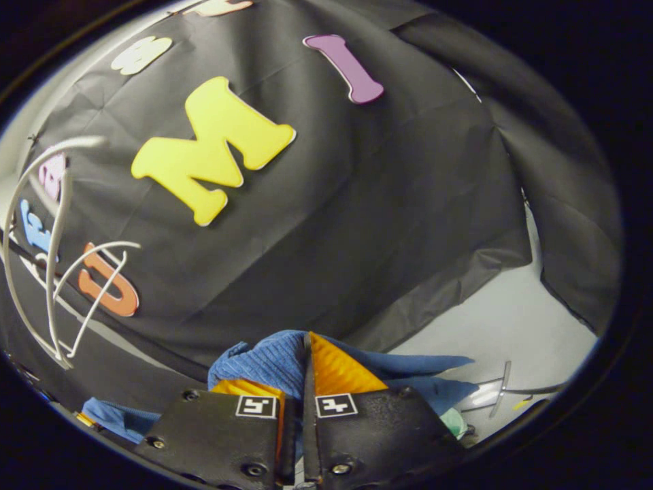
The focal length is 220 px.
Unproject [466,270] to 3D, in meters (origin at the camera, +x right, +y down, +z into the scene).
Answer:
(0.689, 0.132, 0.899)

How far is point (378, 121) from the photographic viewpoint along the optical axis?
0.486 meters

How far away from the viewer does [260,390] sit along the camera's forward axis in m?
0.069

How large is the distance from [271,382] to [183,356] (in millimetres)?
1027

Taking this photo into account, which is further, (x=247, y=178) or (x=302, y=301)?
(x=302, y=301)

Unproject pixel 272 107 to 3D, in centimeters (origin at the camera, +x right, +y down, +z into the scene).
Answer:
(-10.8, -35.8, 39.2)

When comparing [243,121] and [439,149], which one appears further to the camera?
[439,149]

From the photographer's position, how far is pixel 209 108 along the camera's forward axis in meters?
0.341

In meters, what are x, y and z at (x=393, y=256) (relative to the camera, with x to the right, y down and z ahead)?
(0.247, 0.045, 0.772)

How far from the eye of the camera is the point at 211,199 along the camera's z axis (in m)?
0.450

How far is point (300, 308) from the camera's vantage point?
0.728m

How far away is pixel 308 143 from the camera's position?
1.496 ft

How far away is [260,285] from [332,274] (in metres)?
0.232

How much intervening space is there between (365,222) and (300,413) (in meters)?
0.607

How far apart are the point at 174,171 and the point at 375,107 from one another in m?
0.539

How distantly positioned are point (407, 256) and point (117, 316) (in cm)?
123.7

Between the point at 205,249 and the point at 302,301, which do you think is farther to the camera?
the point at 302,301

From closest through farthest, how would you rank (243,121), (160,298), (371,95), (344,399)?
(344,399) → (243,121) → (371,95) → (160,298)

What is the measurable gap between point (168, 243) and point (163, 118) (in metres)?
0.380

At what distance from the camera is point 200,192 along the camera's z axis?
1.422 feet

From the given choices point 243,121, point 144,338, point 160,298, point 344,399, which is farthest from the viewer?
point 144,338

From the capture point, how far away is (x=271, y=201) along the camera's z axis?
50.1cm

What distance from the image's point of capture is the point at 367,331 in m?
1.044
